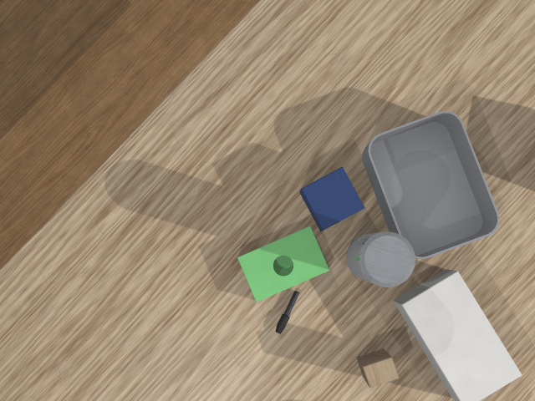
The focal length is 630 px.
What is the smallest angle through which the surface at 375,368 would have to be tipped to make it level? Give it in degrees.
1

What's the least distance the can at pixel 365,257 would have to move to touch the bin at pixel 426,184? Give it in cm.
0.6

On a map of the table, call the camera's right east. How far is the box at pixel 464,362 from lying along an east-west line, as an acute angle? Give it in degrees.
59

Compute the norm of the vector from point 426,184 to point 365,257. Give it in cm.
17.9

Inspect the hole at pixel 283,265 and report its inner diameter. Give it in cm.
2.3

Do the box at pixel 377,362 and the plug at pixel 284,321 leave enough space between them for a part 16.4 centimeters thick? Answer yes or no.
no

